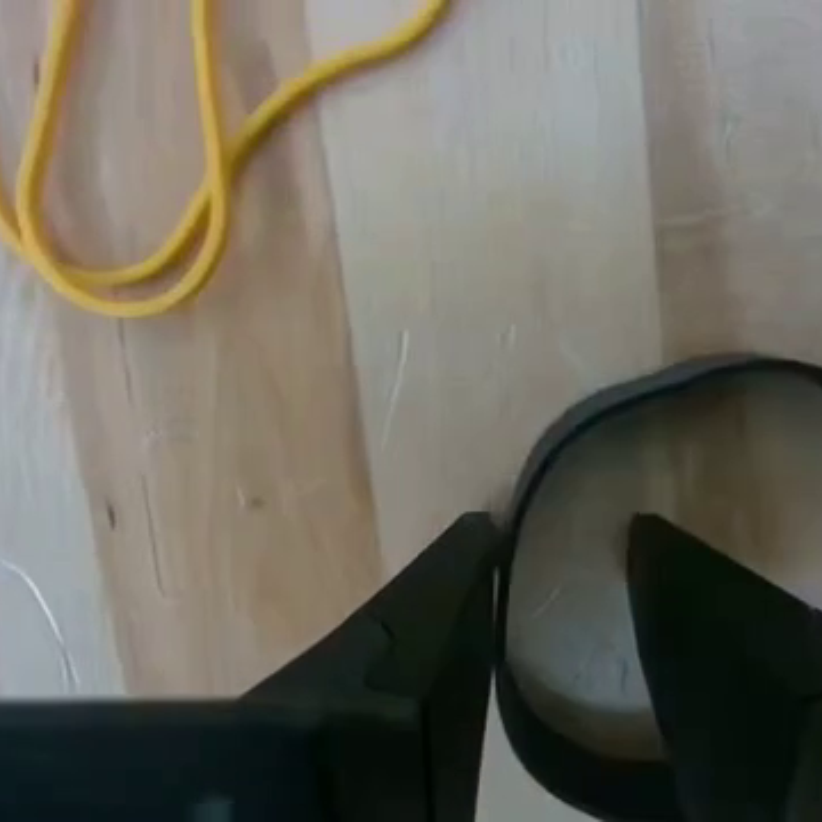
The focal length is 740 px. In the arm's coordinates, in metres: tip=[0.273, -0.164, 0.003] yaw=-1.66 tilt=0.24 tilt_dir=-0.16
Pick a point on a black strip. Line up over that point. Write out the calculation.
Black strip: at (615, 788)
Going straight down, the gripper lands at: (565, 546)
Offset right in the image: about 0.007 m
Offset up in the image: about -0.038 m
Image right, in the arm's axes = (cos(yaw), sin(yaw)) = (cos(-1.66), sin(-1.66)) = (-0.089, -0.996)
Image up, in the arm's axes = (-sin(yaw), cos(yaw)) = (0.996, -0.089)
Move = offset right * image right + offset up * image up = 0.007 * (-0.089, -0.996) + (-0.038) * (0.996, -0.089) = (-0.038, -0.004) m
Goal = tip + move = (0.273, -0.164) + (-0.038, -0.004) = (0.235, -0.168) m
Length of the move = sqrt((-0.038)^2 + (-0.004)^2) = 0.038 m
Already lined up (within 0.02 m)? 0.038 >= 0.02, so no
